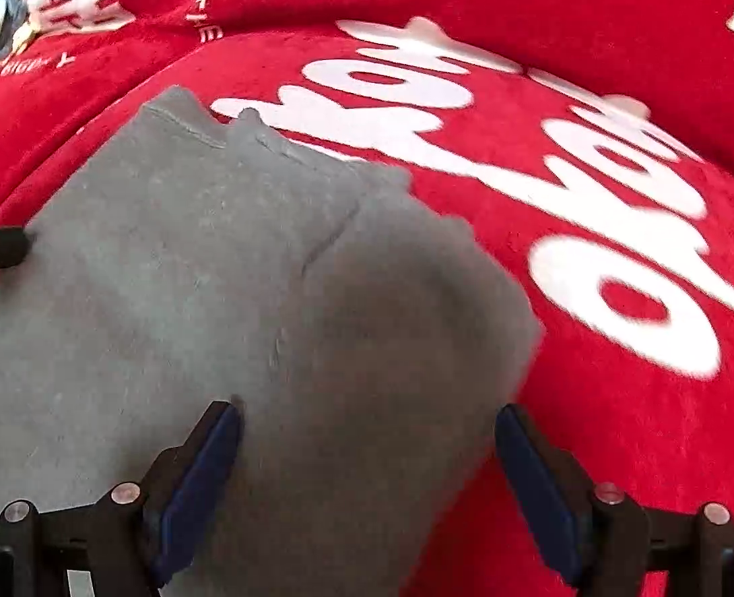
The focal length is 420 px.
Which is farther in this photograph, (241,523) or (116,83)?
(116,83)

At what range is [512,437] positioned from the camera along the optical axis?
0.332ft

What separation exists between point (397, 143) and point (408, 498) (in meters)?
0.201

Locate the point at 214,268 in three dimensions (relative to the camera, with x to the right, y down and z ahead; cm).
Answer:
(-5.5, -1.1, 14.3)

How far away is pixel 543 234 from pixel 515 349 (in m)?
0.099

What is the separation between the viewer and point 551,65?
28.5cm

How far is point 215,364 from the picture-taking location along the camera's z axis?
0.402 ft

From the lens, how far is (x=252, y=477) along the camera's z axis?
103mm

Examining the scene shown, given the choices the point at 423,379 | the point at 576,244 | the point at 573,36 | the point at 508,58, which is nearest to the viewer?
the point at 423,379

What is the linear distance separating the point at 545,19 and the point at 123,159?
11.95 inches

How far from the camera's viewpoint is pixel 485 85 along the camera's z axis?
298 mm

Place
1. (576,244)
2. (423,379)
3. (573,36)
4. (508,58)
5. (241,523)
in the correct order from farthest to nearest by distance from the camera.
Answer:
(508,58), (573,36), (576,244), (423,379), (241,523)

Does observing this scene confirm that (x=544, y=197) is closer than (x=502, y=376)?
No

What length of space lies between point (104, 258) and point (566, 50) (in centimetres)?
33.9

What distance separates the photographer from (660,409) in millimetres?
149

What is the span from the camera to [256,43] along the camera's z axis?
0.353 m

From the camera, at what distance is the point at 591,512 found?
0.066 metres

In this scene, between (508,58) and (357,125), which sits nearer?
(357,125)

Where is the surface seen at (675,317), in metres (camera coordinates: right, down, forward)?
(0.162, 0.010, 0.175)

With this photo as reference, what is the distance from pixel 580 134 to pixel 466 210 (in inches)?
5.73

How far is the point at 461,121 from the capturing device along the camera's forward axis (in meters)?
0.259

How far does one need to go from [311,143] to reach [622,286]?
7.66 inches

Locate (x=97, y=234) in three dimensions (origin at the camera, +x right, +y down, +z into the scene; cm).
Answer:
(-11.6, -2.8, 15.1)
